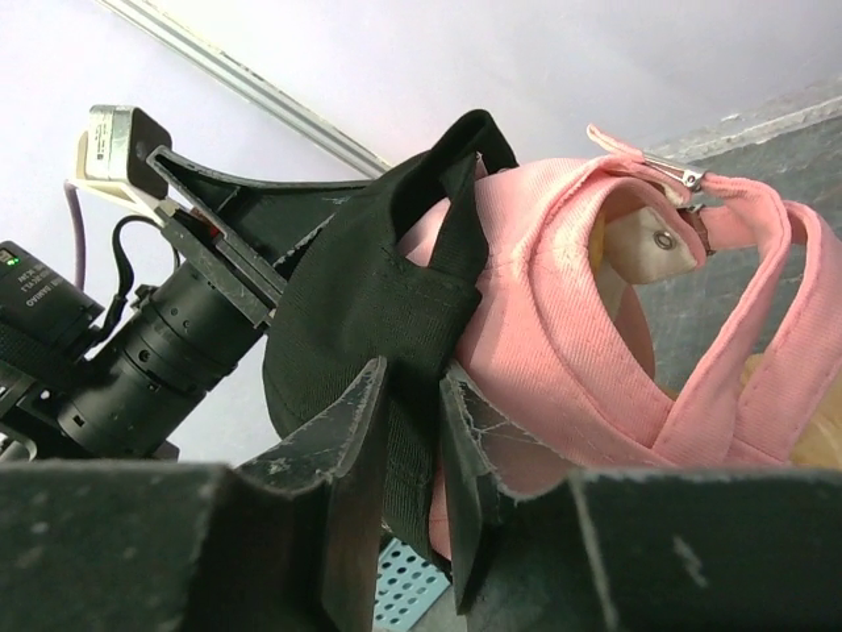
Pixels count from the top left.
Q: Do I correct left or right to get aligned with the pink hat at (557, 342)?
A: Pretty sure it's right.
